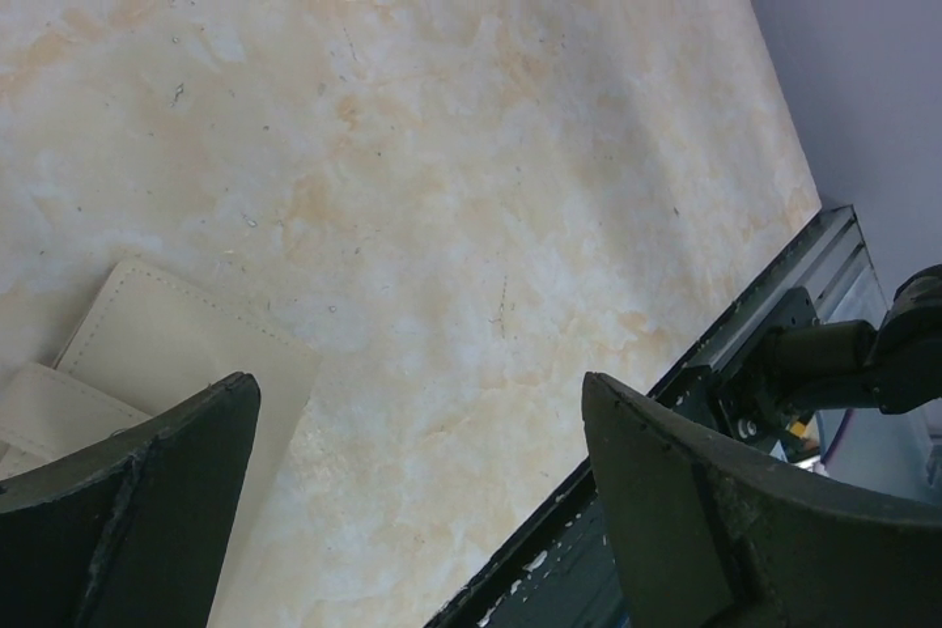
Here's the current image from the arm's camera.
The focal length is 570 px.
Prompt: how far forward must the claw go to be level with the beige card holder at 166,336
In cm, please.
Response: 2.3 cm

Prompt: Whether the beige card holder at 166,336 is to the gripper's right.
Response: Nope

